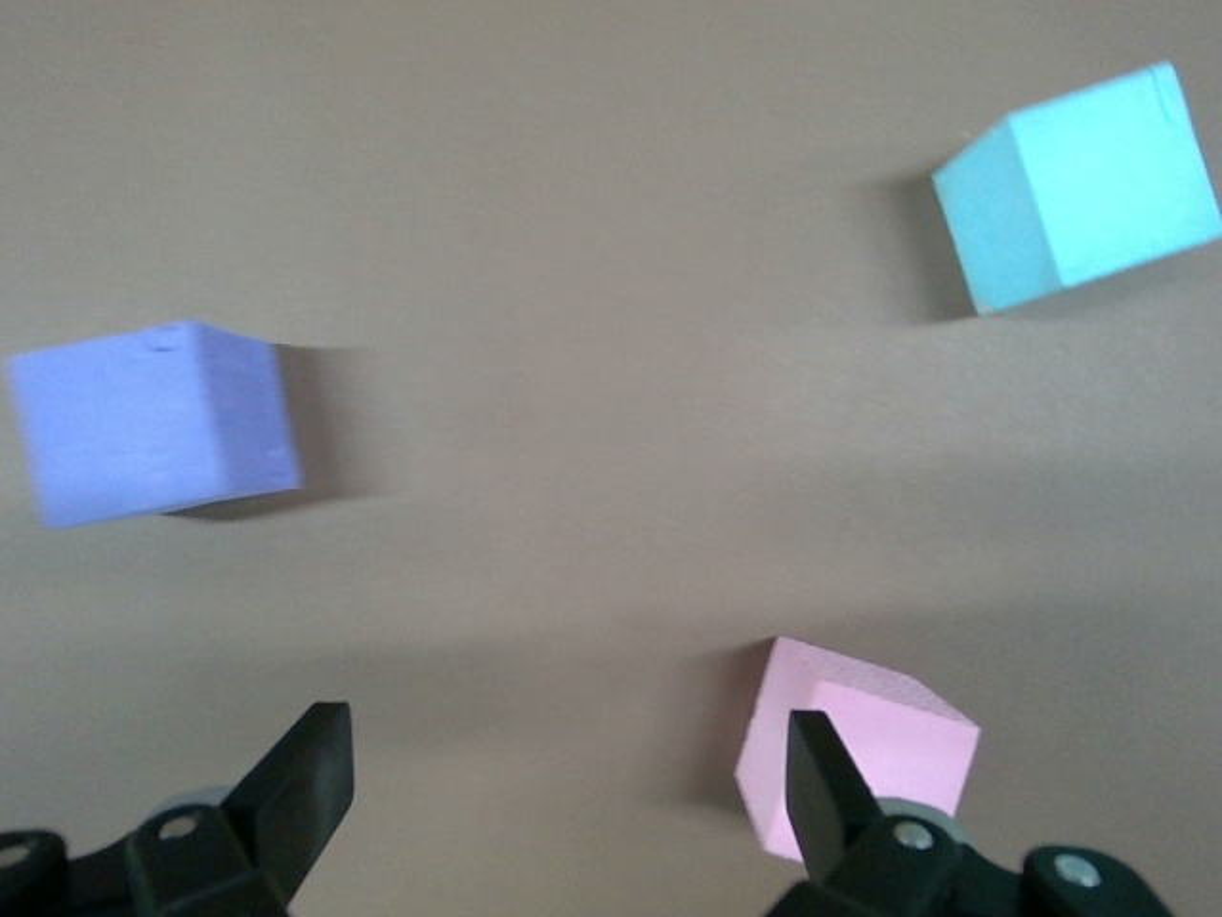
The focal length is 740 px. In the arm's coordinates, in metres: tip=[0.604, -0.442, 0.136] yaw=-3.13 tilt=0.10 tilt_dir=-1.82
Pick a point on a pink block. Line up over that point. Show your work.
Pink block: pixel (909, 744)
Spot straight below the gripper: (584, 620)
Gap right in the picture ≈ 0.110 m
Gap up in the picture ≈ -0.032 m
Picture right, in the arm's axes = (cos(yaw), sin(yaw)) = (cos(-3.13), sin(-3.13)) = (-1.000, -0.012)
Picture up, in the arm's axes = (-sin(yaw), cos(yaw)) = (0.012, -1.000)
Move = gap right × picture right + gap up × picture up = 0.110 × (-1.000, -0.012) + (-0.032) × (0.012, -1.000) = (-0.110, 0.031) m
Goal = tip + move = (0.604, -0.442) + (-0.110, 0.031) = (0.494, -0.411) m
Length of the move = √((-0.110)² + 0.031²) = 0.114 m
Lined up before the move (within 0.02 m)? 0.114 ≥ 0.02, so no
